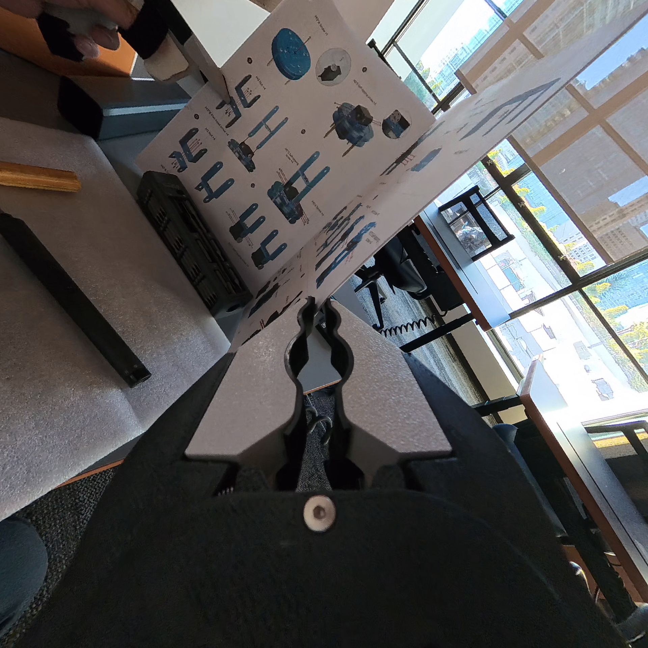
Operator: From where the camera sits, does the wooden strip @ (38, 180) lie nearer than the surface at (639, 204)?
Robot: Yes.
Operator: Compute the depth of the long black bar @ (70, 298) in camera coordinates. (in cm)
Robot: 20.5
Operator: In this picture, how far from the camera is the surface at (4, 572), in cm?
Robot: 23.6
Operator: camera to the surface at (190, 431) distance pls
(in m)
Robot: 0.069
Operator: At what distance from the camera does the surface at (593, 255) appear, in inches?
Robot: 95.9
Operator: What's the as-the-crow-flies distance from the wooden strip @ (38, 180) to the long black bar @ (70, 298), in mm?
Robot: 117
